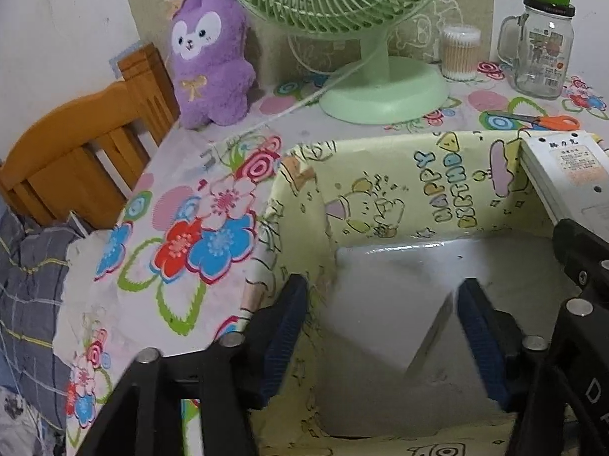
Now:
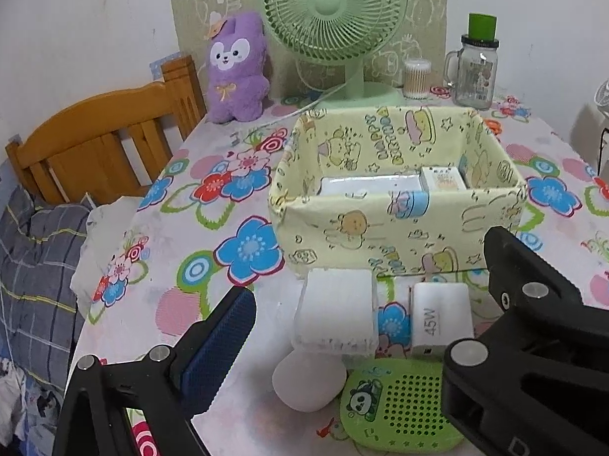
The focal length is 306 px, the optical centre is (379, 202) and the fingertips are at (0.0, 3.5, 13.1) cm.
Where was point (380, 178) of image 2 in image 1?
[434, 247]
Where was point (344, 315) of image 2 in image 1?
out of view
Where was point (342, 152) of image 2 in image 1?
[370, 214]
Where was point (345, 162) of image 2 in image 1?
[377, 229]
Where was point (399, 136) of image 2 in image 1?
[474, 185]
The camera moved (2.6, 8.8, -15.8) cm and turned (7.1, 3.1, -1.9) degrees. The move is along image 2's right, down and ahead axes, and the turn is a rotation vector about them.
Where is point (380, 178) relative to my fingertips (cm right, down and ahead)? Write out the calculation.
Same point in image 1: (434, 247)
Lens distortion: small
Corrected for the turn = (434, 247) rotated by (-7.1, -3.1, 1.9) degrees = (416, 288)
Disparity in y = 288 - 178 = 110 px
Pixels from centre = 288 - 202 = 86 px
Depth = (focal length · move down - pixels from centre · move ahead) / disparity = (306 · 8.8 - 86 · (-15.8)) / 110 = (2692.8 - (-1358.8)) / 110 = 4051.6 / 110 = 36.8 cm
Right of the camera = (x - centre x) · depth / focal length = (380 - 379) · 36.8 / 306 = 0.1 cm
Down from the camera = (y - centre y) · depth / focal length = (178 - 202) · 36.8 / 306 = -2.9 cm
From the fingertips = (right, down, depth) - fingertips = (0.1, -2.9, 36.8) - (0.0, 3.5, 13.1) = (0.1, -6.4, 23.7) cm
Between the fingers? no
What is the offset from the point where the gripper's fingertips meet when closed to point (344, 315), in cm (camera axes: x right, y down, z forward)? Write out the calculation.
Same point in image 1: out of view, so can't triangulate
Depth ≈ 19.9 cm
Right of the camera ≈ -2.5 cm
Down from the camera ≈ 7.8 cm
From the fingertips = (right, down, depth) - fingertips = (-2.5, 7.8, 19.9) - (0.0, 3.5, 13.1) = (-2.5, 4.3, 6.8) cm
Between the fingers? no
